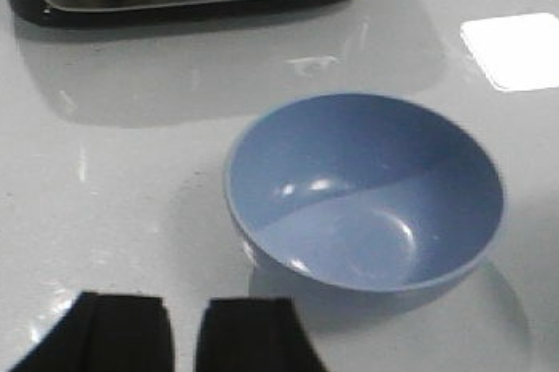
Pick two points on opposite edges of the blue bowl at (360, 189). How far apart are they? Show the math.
Physical size ≈ 13.1 cm
Edge pixels: (228, 165), (500, 220)
Size in the image = √((500 − 228)² + (220 − 165)²) = 278 px
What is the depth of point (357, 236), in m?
0.424
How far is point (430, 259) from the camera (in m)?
0.402
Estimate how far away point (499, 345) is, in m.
0.378
